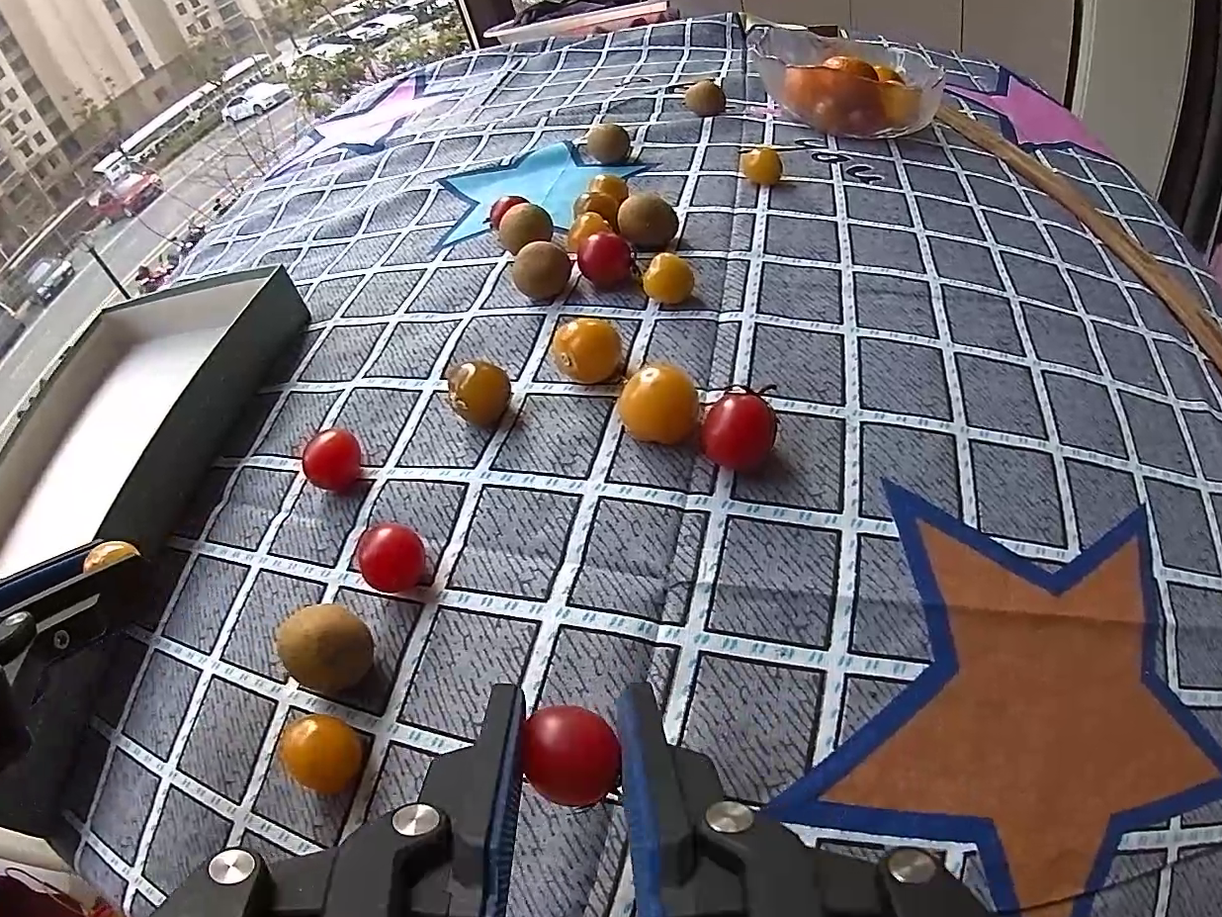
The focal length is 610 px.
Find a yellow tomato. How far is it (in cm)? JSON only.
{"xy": [656, 404], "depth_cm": 17.9}
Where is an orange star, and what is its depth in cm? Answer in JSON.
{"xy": [1040, 739], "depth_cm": 11.8}
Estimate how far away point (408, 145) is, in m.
0.372
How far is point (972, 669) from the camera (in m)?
0.133
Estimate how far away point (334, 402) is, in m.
0.236
